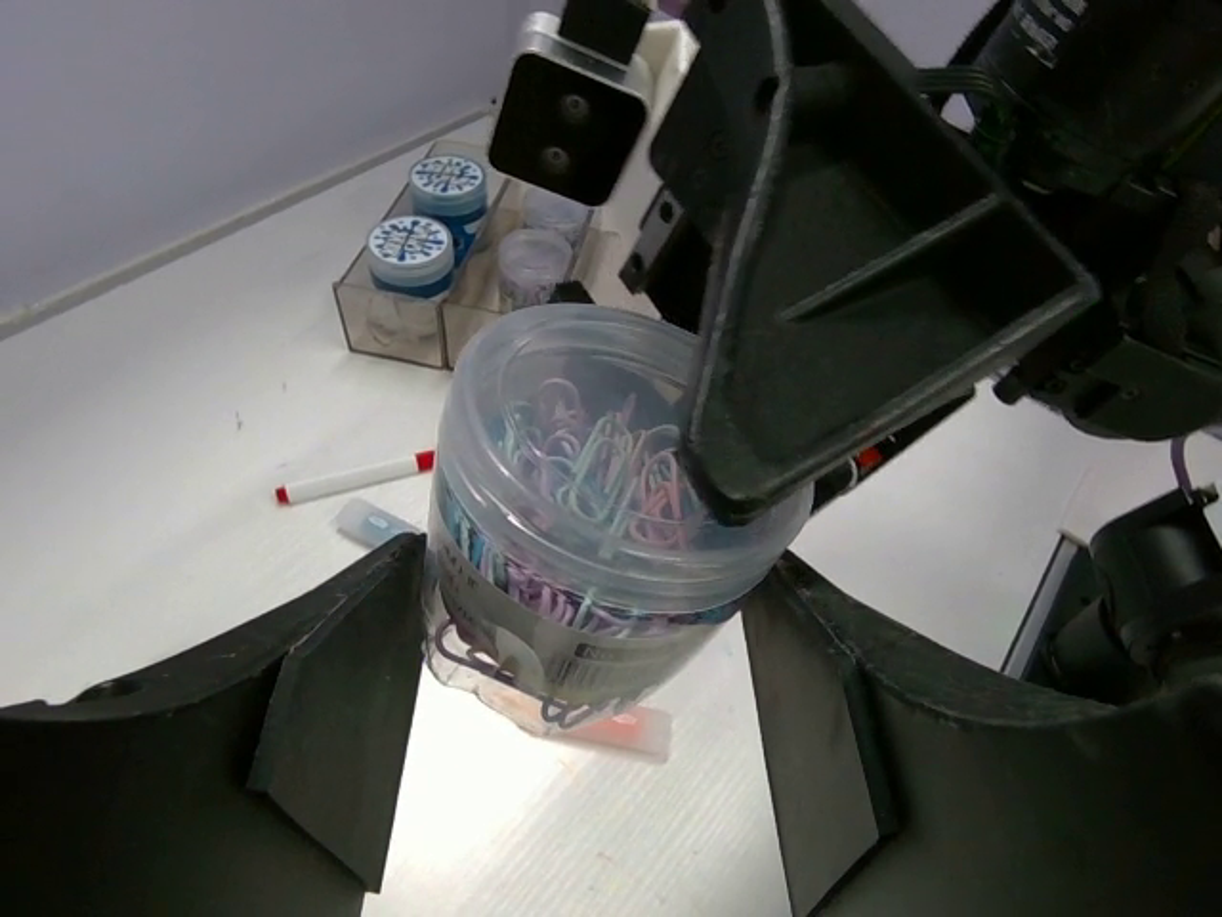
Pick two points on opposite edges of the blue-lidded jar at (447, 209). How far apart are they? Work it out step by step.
Actual span ~ 6.0 cm
Opposite edges: (413, 209), (487, 209)
Span in pixels = 487 - 413 = 74 px
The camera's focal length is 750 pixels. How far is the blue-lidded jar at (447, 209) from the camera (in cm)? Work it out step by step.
Depth = focal length * actual span / span in pixels = 750 * 6.0 / 74 = 60.8 cm
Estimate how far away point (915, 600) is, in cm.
49.4
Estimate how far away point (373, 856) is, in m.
0.112
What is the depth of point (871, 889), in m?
0.079
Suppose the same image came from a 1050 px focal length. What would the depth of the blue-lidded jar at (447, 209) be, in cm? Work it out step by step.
Depth = focal length * actual span / span in pixels = 1050 * 6.0 / 74 = 85.1 cm
